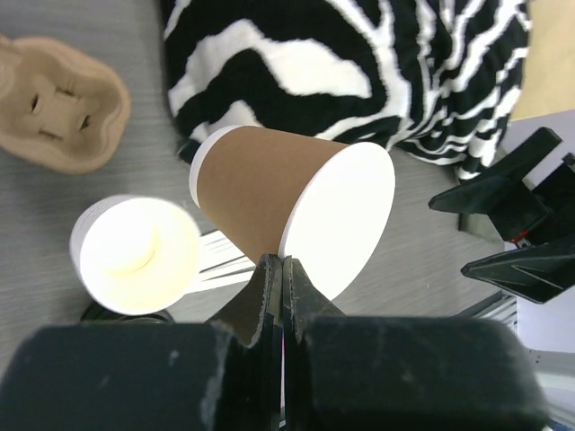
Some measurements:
Operator: Am I right that the kraft paper cup @ 310,199 is wider than 1.9 inches? Yes or no?
Robot: yes
Operator: Find the depth of the kraft paper cup @ 310,199. No need to be exact.
Robot: Roughly 6 inches from the viewpoint.
Operator: How long is the kraft paper cup @ 310,199 at its longest point? No need to be exact.
Robot: 5 inches end to end.
